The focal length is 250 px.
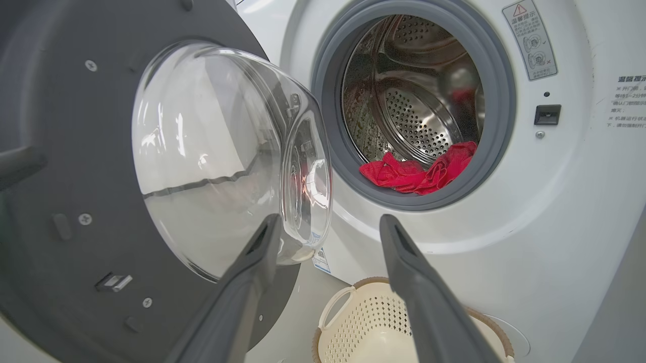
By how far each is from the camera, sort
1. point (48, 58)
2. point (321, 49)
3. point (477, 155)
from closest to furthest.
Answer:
point (48, 58)
point (477, 155)
point (321, 49)

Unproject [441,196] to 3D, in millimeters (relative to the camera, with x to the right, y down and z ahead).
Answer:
(192, -8, 395)

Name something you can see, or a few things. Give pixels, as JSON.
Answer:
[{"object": "clothes", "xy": [419, 171]}]

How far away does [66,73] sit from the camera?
0.149 metres

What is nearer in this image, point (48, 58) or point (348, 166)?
point (48, 58)

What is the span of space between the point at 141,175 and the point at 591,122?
0.411 m

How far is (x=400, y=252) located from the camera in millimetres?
82

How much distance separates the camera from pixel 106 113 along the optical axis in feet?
0.562

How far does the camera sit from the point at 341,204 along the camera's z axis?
57.4cm

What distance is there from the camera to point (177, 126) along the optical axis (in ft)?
0.692

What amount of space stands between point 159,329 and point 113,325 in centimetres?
3.6

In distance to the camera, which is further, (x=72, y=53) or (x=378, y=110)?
(x=378, y=110)

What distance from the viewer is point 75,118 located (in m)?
0.153

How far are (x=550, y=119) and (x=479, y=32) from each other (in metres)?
0.125

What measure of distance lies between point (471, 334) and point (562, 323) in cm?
44.9

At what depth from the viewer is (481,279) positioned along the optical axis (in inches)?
15.64

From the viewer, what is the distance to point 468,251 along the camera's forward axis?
0.391m

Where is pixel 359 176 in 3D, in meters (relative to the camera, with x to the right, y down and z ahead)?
(0.079, -0.055, 0.525)
